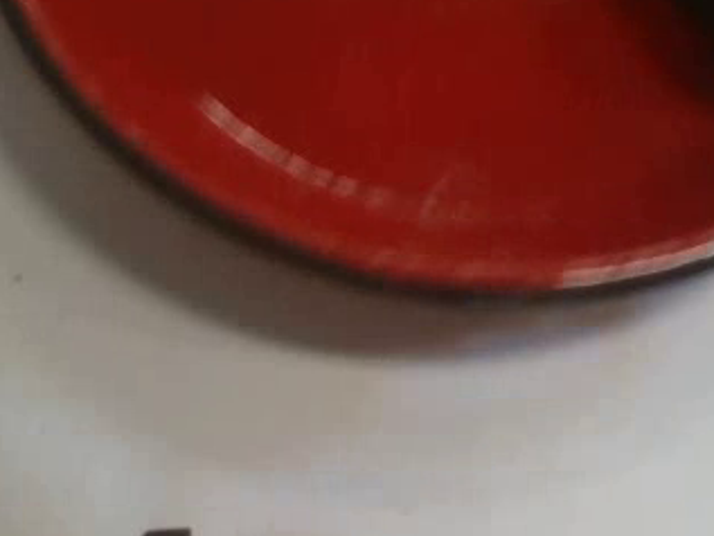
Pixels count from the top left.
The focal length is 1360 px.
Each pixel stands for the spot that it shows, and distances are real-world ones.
Input: how far the spot at pixel (510, 359) from the spot at pixel (503, 534)
Answer in a sentence.
Output: The spot at pixel (510, 359) and the spot at pixel (503, 534) are 4.1 cm apart.
Input: How much distance separates the camera from the spot at pixel (289, 190)? Answer in a sentence.
Output: From where the picture was taken, the spot at pixel (289, 190) is about 31.6 cm away.
Input: Estimate the distance from the camera to the spot at pixel (143, 224). Answer in a sentence.
Output: The spot at pixel (143, 224) has a depth from the camera of 31.7 cm.
Input: How far from the camera would you say the spot at pixel (273, 86) is? Answer in a sentence.
Output: Looking through the camera, the spot at pixel (273, 86) is about 32.9 cm away.
Input: Work out how far the spot at pixel (438, 372) is from the camera's viewpoint. Answer in a sentence.
Output: The z-distance from the camera to the spot at pixel (438, 372) is 31.5 cm.
Input: What's the distance to the spot at pixel (510, 359) from the camera position? Answer in a sentence.
Output: As far as I can tell, the spot at pixel (510, 359) is 31.8 cm from the camera.
Input: i need the depth for the spot at pixel (208, 233)
Answer in a sentence.
Output: From the lens, the spot at pixel (208, 233) is about 31.9 cm away.
Input: How far is the spot at pixel (503, 534) from me, looking through this camera? Answer in a sentence.
Output: As far as I can tell, the spot at pixel (503, 534) is 30.5 cm from the camera.
